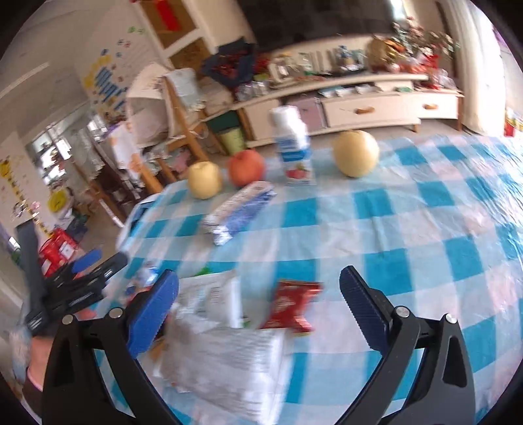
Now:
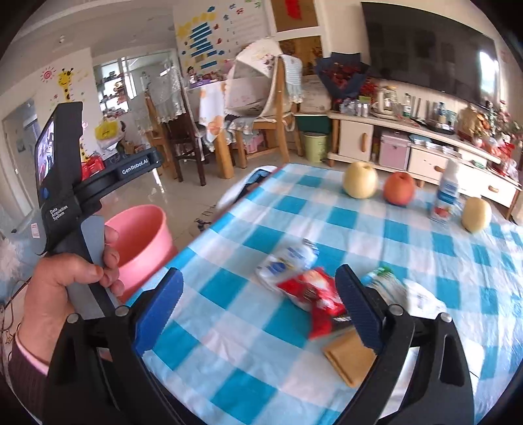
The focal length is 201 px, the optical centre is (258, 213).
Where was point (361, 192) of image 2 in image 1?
[204, 192]
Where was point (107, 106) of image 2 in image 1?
[51, 177]
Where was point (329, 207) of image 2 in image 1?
[183, 218]
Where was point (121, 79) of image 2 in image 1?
[54, 146]
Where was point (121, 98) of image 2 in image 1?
[61, 164]
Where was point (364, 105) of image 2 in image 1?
[260, 83]
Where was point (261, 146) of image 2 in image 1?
[190, 160]
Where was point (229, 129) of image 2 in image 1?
[151, 160]
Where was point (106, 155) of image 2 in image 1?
[66, 223]
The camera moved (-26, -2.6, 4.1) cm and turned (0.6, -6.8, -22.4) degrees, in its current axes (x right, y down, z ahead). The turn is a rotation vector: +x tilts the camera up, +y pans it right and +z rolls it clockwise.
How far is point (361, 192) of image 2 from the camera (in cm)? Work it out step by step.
Match in image 1: (204, 192)
Lens distortion: too large to triangulate
Depth by eye ≈ 38.7 cm
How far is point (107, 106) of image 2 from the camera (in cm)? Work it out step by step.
Match in image 1: (51, 177)
Lens distortion: too large to triangulate
Depth by eye ≈ 267.9 cm
